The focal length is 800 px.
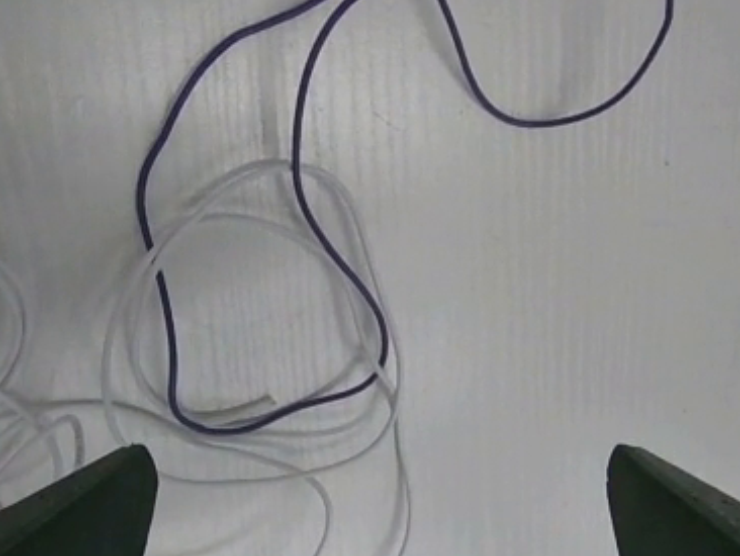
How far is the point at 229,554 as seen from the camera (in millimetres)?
222

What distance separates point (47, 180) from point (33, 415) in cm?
5.7

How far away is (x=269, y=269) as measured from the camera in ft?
0.679

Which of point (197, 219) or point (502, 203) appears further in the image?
point (502, 203)

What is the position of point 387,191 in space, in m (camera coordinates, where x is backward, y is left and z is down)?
(-0.214, -0.005, -0.023)

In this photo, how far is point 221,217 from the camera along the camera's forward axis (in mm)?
199

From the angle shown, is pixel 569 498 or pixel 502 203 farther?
pixel 569 498

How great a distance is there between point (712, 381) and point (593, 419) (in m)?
0.051

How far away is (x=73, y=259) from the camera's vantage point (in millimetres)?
189

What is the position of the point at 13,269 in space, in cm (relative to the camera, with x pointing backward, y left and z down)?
(-18.4, 8.2, -0.2)

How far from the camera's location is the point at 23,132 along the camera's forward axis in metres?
0.179

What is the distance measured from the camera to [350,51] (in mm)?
202

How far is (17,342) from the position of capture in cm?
18.8

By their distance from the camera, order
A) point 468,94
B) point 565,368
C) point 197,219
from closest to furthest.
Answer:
point 197,219
point 468,94
point 565,368

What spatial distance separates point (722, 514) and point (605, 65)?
15.8 cm

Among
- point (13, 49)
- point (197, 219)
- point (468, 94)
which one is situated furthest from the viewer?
point (468, 94)

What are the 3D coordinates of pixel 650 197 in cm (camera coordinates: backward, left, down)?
(-24.7, -8.6, -2.5)

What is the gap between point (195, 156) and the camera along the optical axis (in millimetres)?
194

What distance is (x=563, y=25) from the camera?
22.2cm

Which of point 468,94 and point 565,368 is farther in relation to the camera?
point 565,368

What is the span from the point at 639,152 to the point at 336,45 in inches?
3.92

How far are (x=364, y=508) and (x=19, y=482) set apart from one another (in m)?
0.097

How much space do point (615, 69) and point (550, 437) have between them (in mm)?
114
